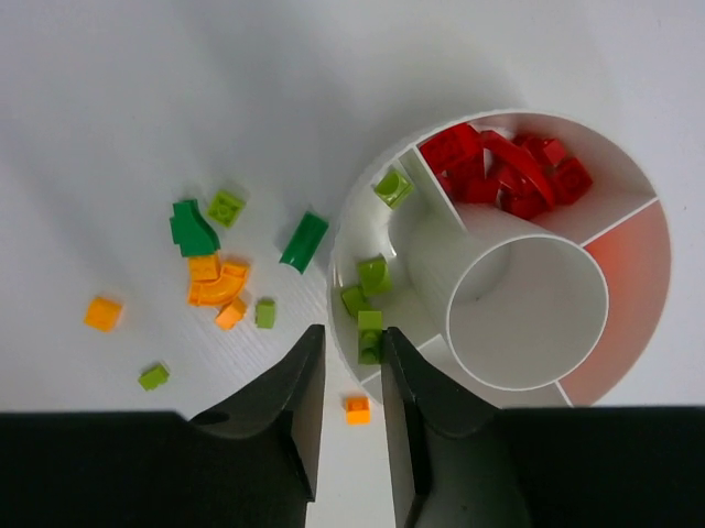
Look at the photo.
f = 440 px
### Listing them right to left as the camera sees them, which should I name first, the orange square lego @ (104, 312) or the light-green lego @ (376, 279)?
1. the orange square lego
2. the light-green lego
2

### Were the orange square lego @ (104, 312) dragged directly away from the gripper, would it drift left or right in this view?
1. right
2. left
2

